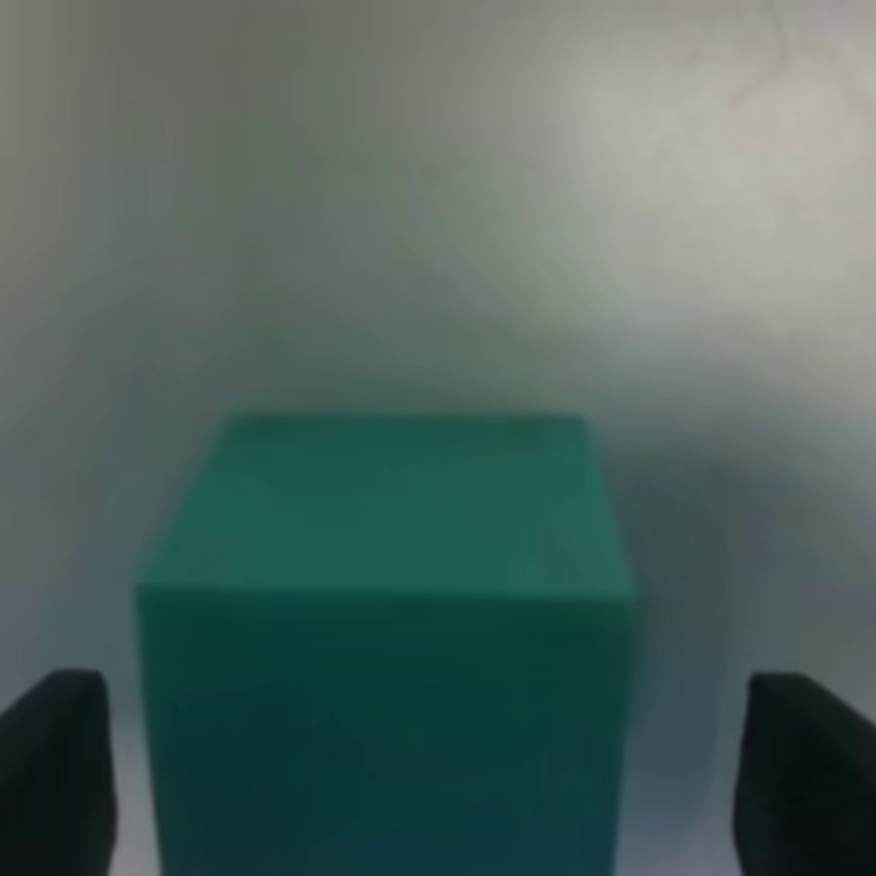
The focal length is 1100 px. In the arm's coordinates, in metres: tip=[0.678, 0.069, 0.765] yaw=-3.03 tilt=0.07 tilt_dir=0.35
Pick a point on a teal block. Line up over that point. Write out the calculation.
Teal block: at (387, 601)
Spot straight below the gripper: (430, 714)
Gap right in the picture: about -0.003 m
Gap up in the picture: about 0.026 m
Picture right, in the arm's axes = (cos(yaw), sin(yaw)) = (cos(-3.03), sin(-3.03)) = (-0.994, -0.111)
Picture up, in the arm's axes = (-sin(yaw), cos(yaw)) = (0.111, -0.994)
Move = gap right * picture right + gap up * picture up = -0.003 * (-0.994, -0.111) + 0.026 * (0.111, -0.994) = (0.006, -0.026) m
Goal = tip + move = (0.678, 0.069) + (0.006, -0.026) = (0.684, 0.043) m
Distance to move = sqrt(0.006^2 + (-0.026)^2) = 0.027 m
Lined up before the move (within 0.02 m)? 0.027 >= 0.02, so no
